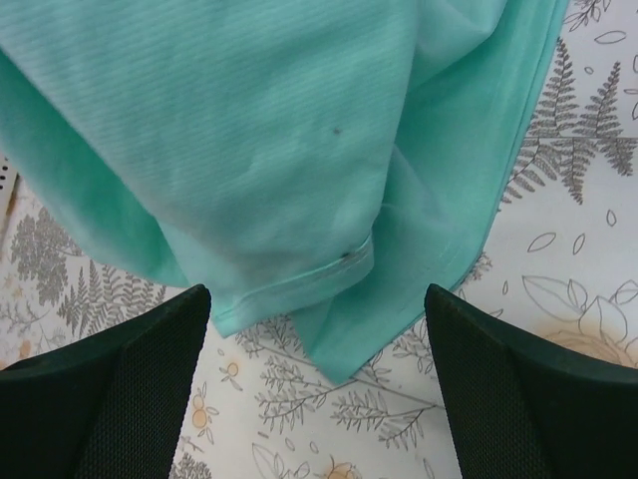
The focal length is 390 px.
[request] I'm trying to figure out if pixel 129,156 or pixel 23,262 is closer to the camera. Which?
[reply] pixel 129,156
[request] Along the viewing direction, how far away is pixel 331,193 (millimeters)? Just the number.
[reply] 135
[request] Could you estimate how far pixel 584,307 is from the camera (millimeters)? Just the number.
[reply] 154
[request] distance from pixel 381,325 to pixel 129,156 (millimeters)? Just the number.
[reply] 137
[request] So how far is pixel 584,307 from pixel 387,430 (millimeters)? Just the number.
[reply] 102
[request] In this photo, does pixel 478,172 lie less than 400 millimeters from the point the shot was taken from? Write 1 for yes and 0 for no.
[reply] 1
